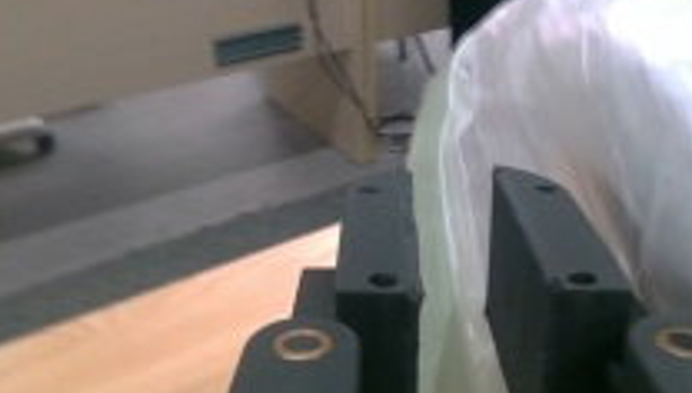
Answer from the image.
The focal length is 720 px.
(1) How far back from the lens is point x=241, y=338? Reply in plain English.
Solution: 0.45 m from the camera.
(2) Give the depth of point x=367, y=78 relative to the camera. Reply in plain English.
Solution: It's roughly 1.77 m from the lens.
(3) Find which of point x=31, y=331 and point x=68, y=218 lies farther from the camera. Reply in plain English.
Solution: Looks like point x=68, y=218.
